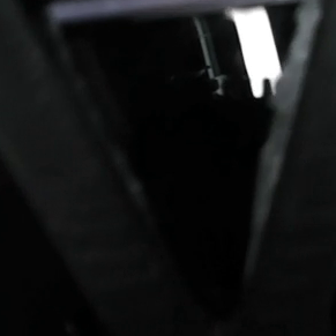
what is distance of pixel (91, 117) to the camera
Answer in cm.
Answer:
6.8 cm.
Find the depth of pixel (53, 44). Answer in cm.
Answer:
6.8 cm.
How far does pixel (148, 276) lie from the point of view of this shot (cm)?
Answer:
6.7 cm.
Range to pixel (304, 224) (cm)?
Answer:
6.3 cm.
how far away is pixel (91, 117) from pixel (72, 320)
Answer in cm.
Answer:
3.1 cm.
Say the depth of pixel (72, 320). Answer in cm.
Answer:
8.2 cm.
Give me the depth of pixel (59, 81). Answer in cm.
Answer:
6.3 cm.
